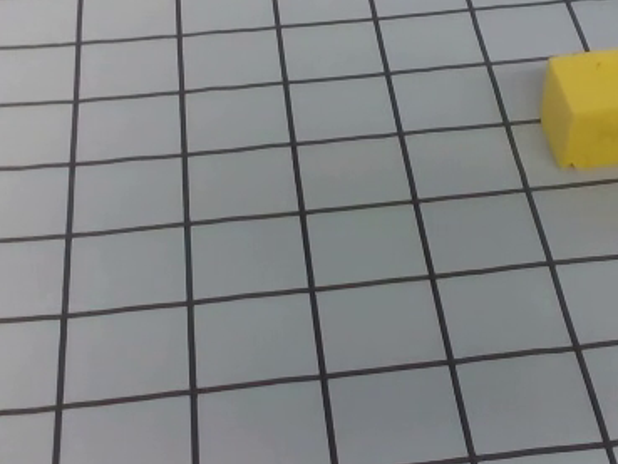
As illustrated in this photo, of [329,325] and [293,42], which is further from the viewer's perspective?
[293,42]

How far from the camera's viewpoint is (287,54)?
533mm

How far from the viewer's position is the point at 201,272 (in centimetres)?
44.0

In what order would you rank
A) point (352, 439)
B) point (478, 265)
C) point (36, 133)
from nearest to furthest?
point (352, 439) < point (478, 265) < point (36, 133)

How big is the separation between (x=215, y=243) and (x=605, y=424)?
18.1cm

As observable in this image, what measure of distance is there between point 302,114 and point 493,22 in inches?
4.83

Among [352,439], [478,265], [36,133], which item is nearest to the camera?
[352,439]

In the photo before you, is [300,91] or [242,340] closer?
[242,340]

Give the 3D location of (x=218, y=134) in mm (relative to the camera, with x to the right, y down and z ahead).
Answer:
(-44, -47, 496)

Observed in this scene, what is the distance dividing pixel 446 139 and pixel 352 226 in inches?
2.79

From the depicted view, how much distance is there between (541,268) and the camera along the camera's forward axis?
1.420 ft

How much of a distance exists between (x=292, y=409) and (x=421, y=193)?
12.6 centimetres

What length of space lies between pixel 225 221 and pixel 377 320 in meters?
0.09

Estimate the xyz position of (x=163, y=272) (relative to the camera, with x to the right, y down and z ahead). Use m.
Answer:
(-0.062, 0.017, 0.441)

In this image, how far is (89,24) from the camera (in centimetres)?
55.5

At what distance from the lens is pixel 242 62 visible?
1.740 ft

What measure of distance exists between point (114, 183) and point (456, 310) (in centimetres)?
17.0

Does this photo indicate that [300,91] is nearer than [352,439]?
No

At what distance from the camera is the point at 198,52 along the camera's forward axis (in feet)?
1.76

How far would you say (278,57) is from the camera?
0.53 m

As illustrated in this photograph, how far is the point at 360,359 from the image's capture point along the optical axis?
407 millimetres

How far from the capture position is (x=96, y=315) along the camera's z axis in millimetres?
427

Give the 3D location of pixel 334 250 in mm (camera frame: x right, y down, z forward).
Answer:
(11, 8, 444)
